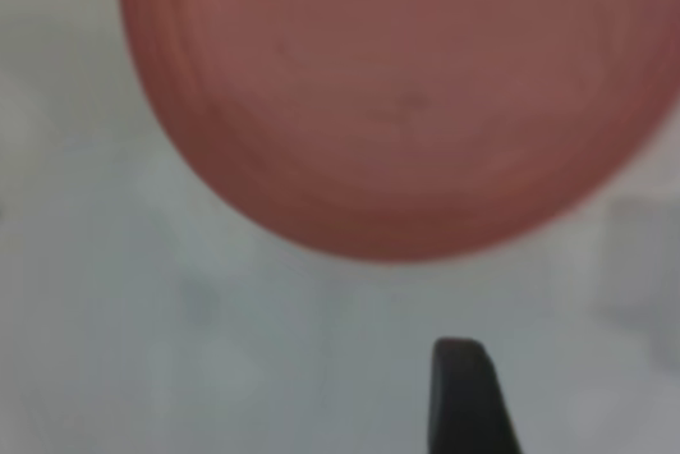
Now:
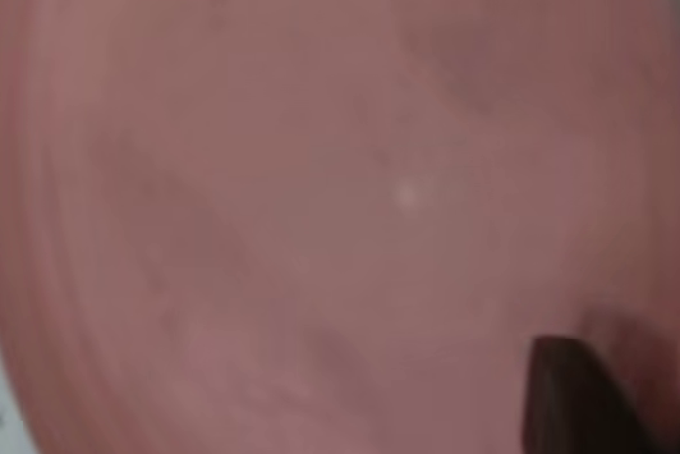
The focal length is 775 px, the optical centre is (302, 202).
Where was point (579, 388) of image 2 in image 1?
on the gripper
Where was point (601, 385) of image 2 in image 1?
on the gripper
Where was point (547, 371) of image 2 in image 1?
on the gripper
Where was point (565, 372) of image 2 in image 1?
on the gripper
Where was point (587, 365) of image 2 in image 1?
on the gripper
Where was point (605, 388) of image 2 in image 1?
on the gripper
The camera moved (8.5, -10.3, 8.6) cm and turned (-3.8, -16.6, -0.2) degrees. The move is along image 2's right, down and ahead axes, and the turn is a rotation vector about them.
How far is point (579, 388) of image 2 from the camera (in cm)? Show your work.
Match in image 1: it moves with the camera, so can't triangulate
Depth by eye ≈ 10.6 cm
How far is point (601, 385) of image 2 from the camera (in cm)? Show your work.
Match in image 1: it moves with the camera, so can't triangulate
Depth by eye ≈ 10.7 cm
